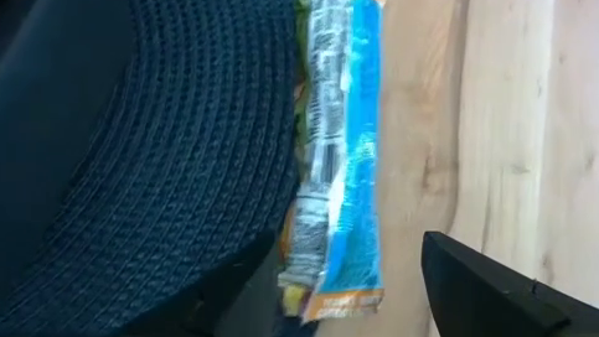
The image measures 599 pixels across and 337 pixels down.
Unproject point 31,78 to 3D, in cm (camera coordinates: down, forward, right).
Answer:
(-2.4, 11.1, -7.0)

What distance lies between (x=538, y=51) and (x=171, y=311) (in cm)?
17.6

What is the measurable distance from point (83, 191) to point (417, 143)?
122mm

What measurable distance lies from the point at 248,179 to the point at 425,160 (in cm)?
6.6

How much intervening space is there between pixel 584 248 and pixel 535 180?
0.029 meters

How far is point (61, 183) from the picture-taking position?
0.458ft

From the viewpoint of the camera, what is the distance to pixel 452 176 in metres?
0.148

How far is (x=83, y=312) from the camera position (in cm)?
12.9

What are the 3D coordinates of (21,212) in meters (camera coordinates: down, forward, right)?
(0.013, 0.123, -0.082)

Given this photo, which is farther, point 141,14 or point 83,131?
point 141,14

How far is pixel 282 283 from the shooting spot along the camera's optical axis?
0.114 metres

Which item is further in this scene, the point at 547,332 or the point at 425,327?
the point at 425,327

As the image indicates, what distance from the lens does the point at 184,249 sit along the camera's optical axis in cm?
13.6

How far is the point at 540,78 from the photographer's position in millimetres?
163

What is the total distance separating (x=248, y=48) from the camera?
0.167 m

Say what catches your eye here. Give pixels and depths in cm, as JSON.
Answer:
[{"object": "light blue granola bar", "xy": [336, 150], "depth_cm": 11.9}]

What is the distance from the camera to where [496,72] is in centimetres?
16.4

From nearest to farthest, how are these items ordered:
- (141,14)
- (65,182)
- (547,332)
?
(547,332)
(65,182)
(141,14)
